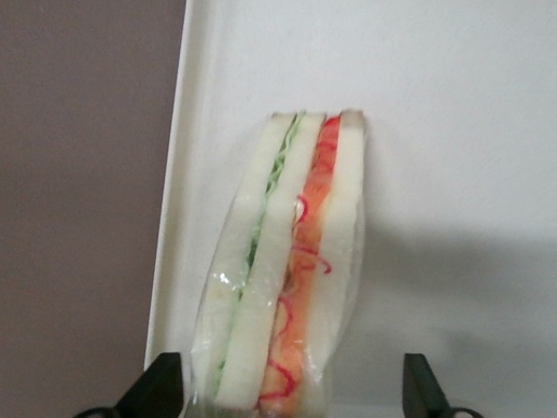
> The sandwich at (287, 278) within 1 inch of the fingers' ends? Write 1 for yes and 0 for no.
0
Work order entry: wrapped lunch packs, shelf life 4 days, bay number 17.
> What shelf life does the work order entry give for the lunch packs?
The entry gives a shelf life of 4 days.
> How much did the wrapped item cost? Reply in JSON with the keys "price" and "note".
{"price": null, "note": "The photo doesn't show what it cost, so I can't tell."}
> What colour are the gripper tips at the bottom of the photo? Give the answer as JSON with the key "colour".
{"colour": "black"}
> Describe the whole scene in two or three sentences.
A sandwich in clear plastic wrap, with green and red-orange layers between pieces of white bread, lies on a pale, flat surface with a raised edge. A plain brownish surface is visible on the left. Two dark gripper tips show at the bottom of the view.
